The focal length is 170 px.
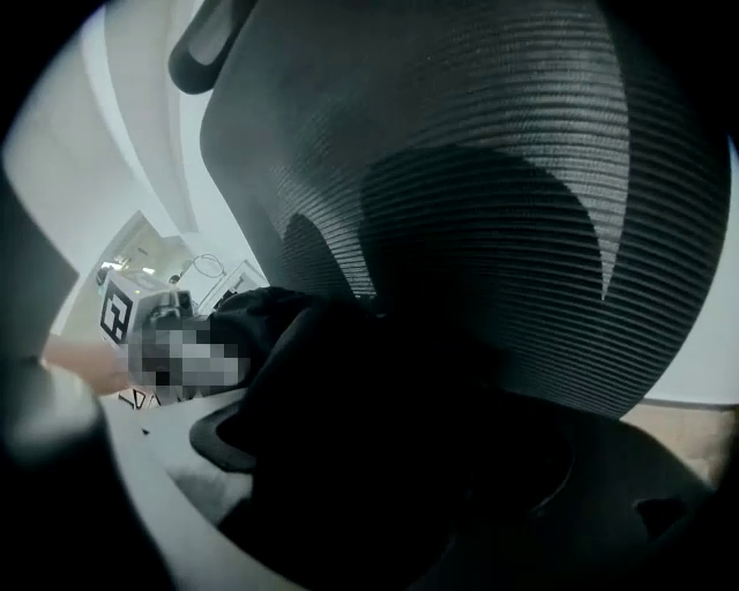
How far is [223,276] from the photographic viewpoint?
43.91 inches

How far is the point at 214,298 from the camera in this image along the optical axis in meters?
0.934
